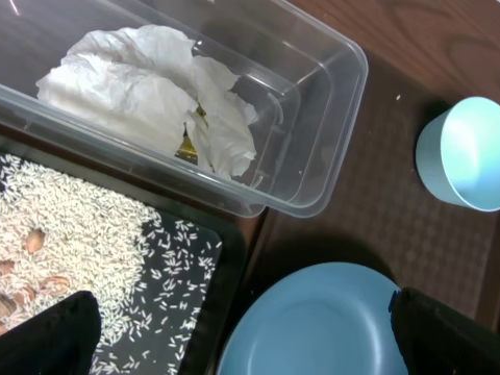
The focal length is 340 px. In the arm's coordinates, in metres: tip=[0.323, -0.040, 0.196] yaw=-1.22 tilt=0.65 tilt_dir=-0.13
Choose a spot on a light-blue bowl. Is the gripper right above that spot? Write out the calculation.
Light-blue bowl: at (471, 154)
Going straight down, the gripper lands at: (162, 251)
Offset right in the image ≈ 0.346 m
Offset up in the image ≈ 0.108 m
Image right, in the arm's axes = (cos(yaw), sin(yaw)) = (cos(-1.22), sin(-1.22)) = (0.344, -0.939)
Image up, in the arm's axes = (-sin(yaw), cos(yaw)) = (0.939, 0.344)
Move = offset right × image right + offset up × image up = 0.346 × (0.344, -0.939) + 0.108 × (0.939, 0.344) = (0.220, -0.288) m
Goal = tip + move = (0.323, -0.040) + (0.220, -0.288) = (0.543, -0.328) m
Length of the move = √(0.220² + (-0.288)²) = 0.362 m
Lined up (within 0.02 m)? 0.362 ≥ 0.02, so no
